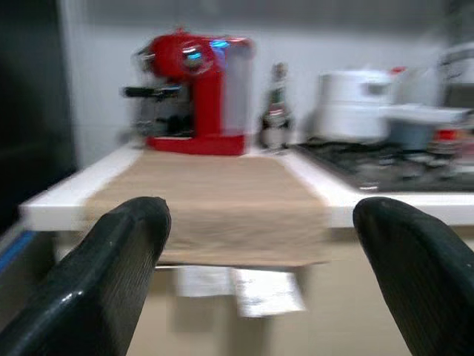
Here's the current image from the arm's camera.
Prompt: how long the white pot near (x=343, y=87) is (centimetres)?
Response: About 17.2 centimetres

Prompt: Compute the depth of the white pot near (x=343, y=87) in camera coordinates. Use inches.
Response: About 29.7 inches

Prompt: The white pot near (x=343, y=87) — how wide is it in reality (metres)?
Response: About 0.079 metres

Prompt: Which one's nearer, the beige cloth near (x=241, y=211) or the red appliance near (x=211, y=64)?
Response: The beige cloth

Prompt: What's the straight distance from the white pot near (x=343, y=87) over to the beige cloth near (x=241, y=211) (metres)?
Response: About 0.520 metres

